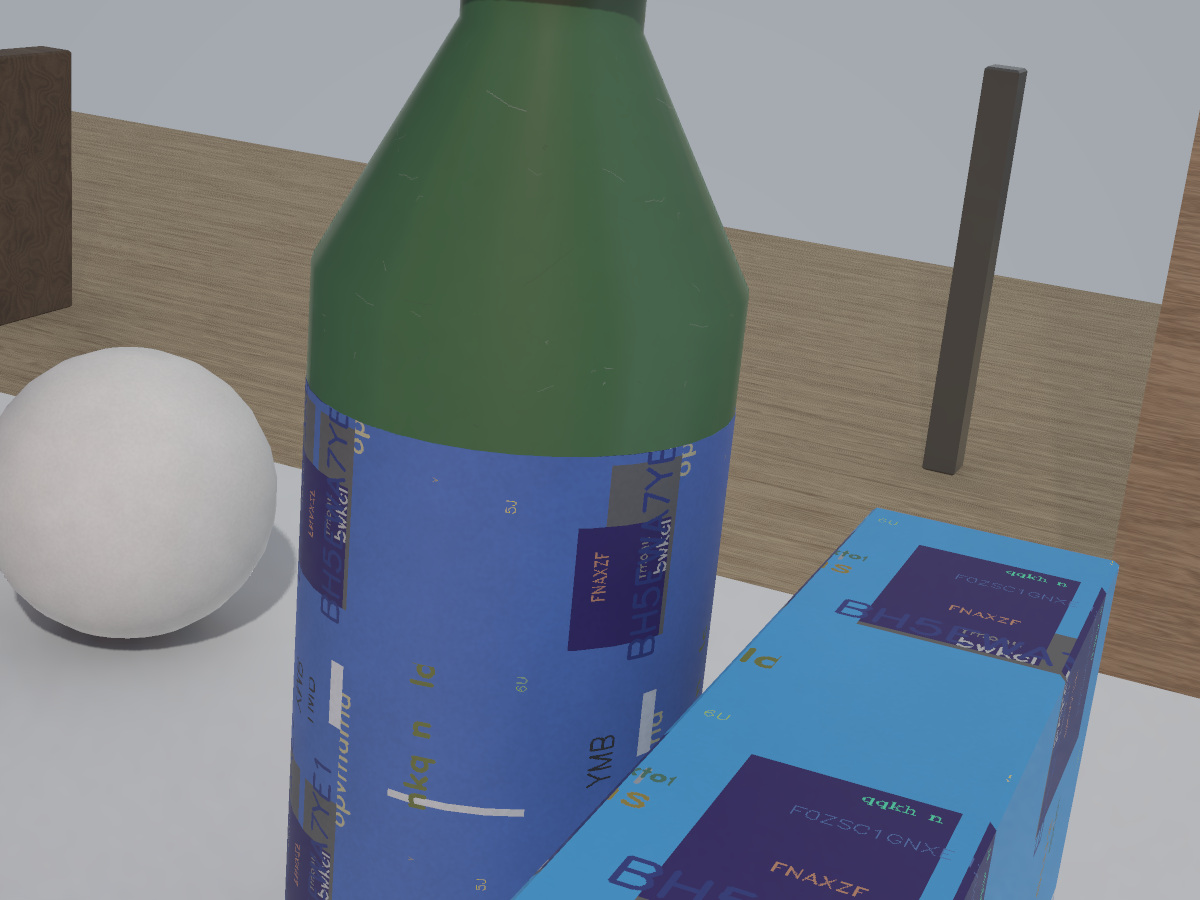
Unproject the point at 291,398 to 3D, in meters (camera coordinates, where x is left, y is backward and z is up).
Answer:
(0.550, -3.198, 0.092)

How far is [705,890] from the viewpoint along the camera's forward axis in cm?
17.0

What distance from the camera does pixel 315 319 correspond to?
9.97 inches

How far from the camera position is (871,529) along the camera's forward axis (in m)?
0.268

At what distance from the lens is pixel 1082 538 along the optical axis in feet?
9.443

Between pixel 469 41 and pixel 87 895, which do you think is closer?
pixel 469 41

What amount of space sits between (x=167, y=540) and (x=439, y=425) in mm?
164

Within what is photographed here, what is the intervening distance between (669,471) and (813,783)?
2.60 inches

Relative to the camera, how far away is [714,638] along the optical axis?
1.465 ft

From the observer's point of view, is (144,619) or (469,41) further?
(144,619)

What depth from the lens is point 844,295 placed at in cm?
436.8

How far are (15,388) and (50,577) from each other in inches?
113.00

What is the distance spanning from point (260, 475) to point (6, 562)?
5.8 cm

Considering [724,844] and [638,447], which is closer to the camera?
[724,844]

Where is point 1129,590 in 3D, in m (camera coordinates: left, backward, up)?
(-0.622, -2.105, -0.165)

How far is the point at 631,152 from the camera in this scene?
24.1cm

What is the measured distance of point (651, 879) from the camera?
0.171 meters
